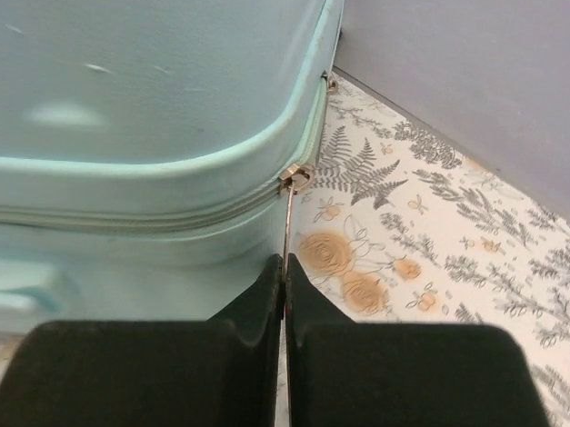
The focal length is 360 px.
### Determine whether point column 233, row 161 or point column 350, row 145 is closer to the camera.
point column 233, row 161

### How far off is the luggage @ column 149, row 84 from whoever took this picture (millimetres)? No need to be exact. Leave out the unit.
115

### Tell me: point column 110, row 198 or point column 485, row 183, which is nearer the camera?
point column 110, row 198

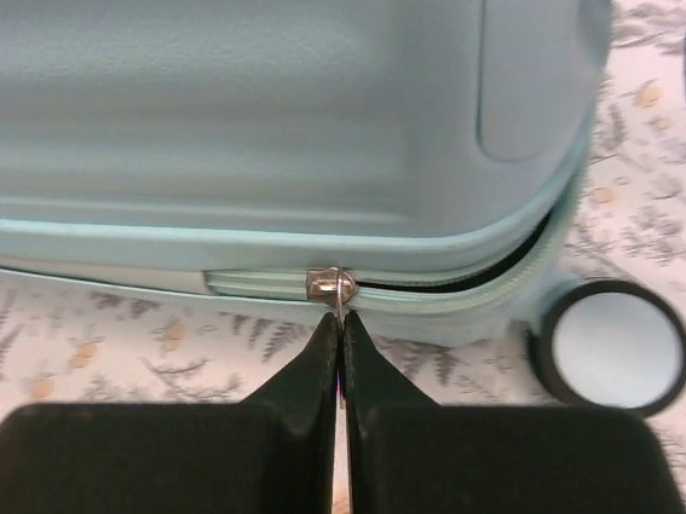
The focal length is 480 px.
### Determine whether point column 17, row 36 or the wheel @ column 612, row 348 is closer to the camera.
point column 17, row 36

### How far off is point column 161, row 379 from whoever took this picture (millimetres)? No need to be exact. Leave out the unit.
276

### Tell me: point column 299, row 217 or point column 347, row 61, which is nearer the camera?
point column 347, row 61

